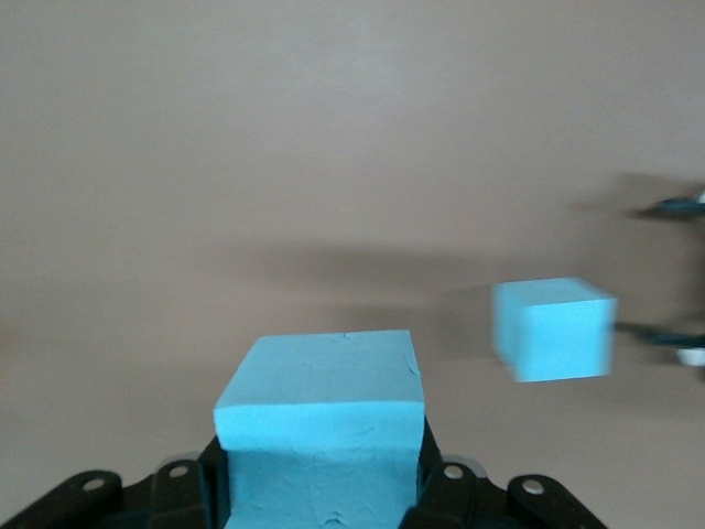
Input: Find the distance between point (x=683, y=29) and the camera.
1. 58.5 centimetres
2. 110.6 centimetres
3. 31.0 centimetres
4. 16.4 centimetres
Output: 3
Input: Let me know the depth of point (x=510, y=243).
1. 72.3 centimetres
2. 149.6 centimetres
3. 34.9 centimetres
Output: 3
Input: quick q: point (x=475, y=203) farther from cam than point (x=140, y=446)?
1. No
2. Yes
Output: 1
